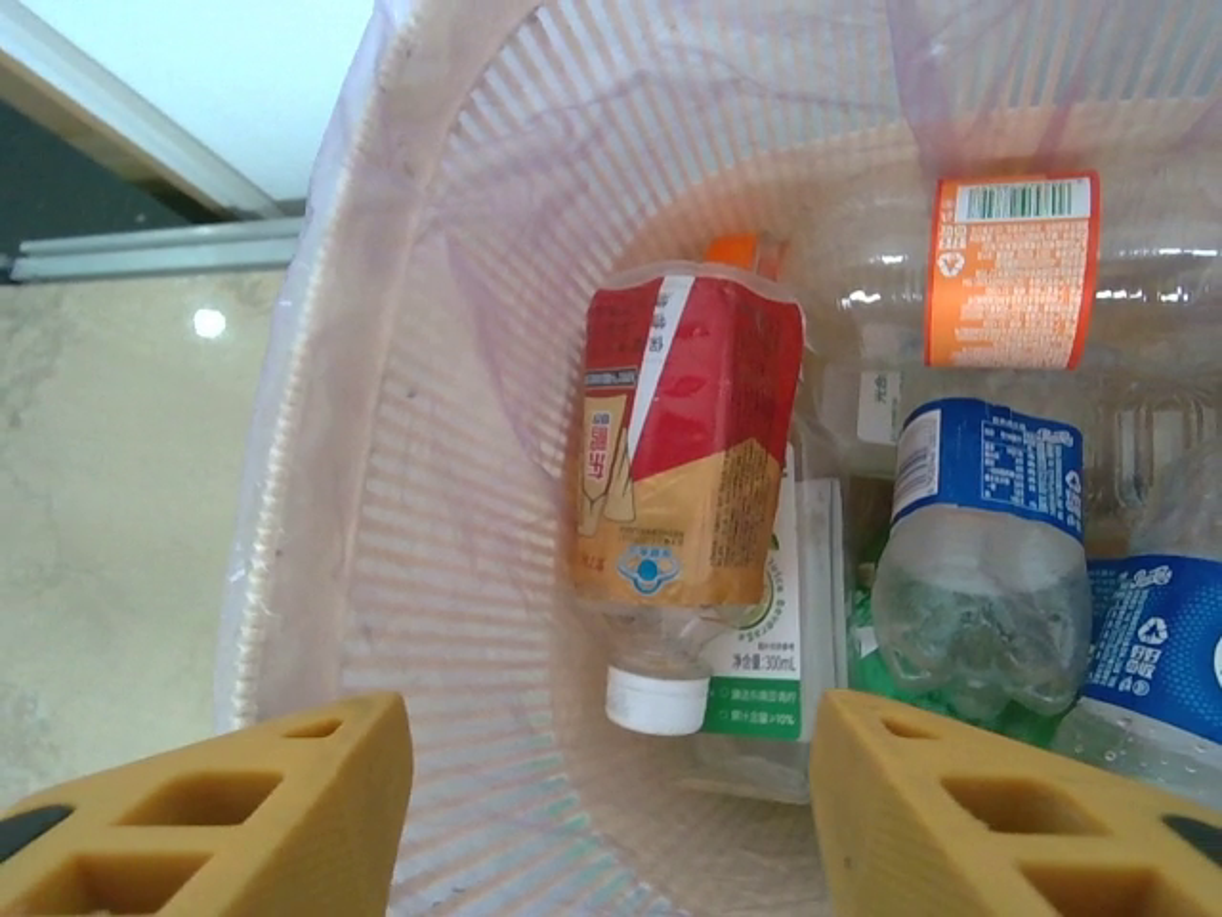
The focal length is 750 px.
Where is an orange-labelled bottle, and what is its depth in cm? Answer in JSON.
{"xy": [1012, 268], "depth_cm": 20.8}
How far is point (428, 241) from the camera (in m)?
0.169
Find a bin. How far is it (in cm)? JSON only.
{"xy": [411, 383], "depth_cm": 16.7}
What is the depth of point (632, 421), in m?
0.209
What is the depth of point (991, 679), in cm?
21.9
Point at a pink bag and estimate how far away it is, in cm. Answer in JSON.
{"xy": [382, 172], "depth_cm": 15.7}
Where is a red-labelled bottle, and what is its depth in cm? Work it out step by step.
Position in the image: (673, 459)
Edges: (661, 735), (701, 265)
Size in the image = √((701 − 661)² + (735 − 265)²) = 472 px
True size ≈ 13.4 cm
Distance = focal length × true size / size in the image = 750 × 13.4 / 472 = 21.3 cm
